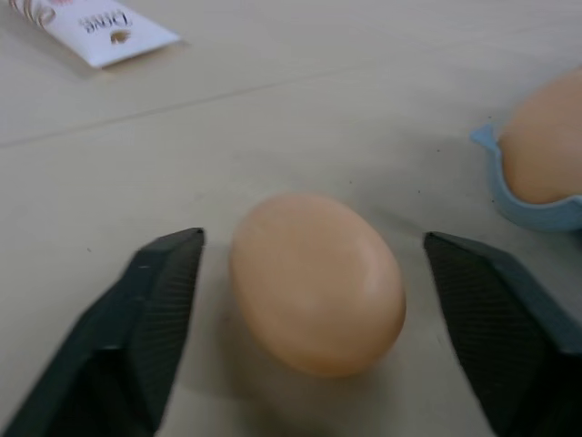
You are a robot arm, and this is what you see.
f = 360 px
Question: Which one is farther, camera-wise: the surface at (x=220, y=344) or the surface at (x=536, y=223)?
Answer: The surface at (x=536, y=223)

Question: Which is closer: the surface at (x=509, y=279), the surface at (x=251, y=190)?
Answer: The surface at (x=509, y=279)

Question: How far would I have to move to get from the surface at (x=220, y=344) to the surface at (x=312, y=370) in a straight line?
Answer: 2.7 cm

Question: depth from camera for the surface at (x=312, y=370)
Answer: 7.8 cm

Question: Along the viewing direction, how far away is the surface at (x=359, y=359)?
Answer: 7.6 cm

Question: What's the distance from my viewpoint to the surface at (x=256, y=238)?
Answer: 9.0 cm

